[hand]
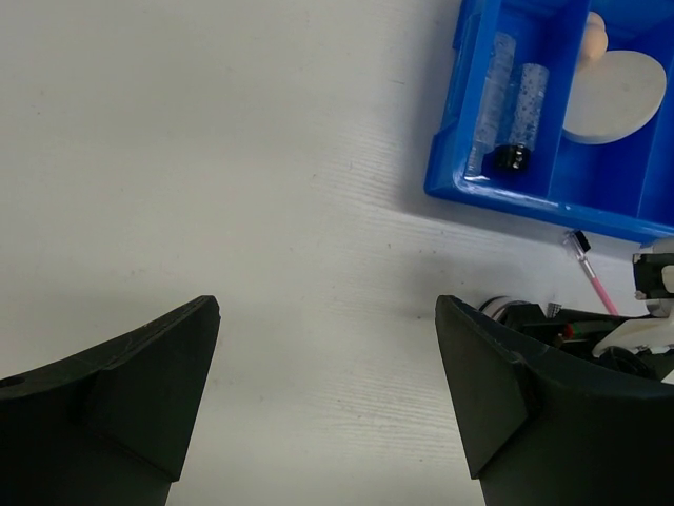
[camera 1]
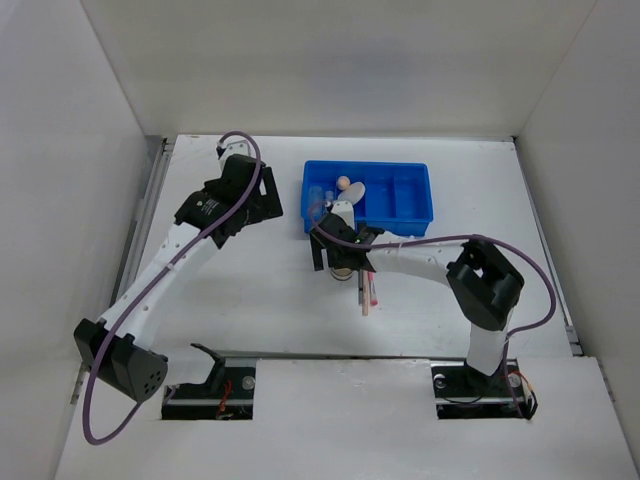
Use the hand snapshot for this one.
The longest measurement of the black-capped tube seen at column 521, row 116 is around 4 inches.
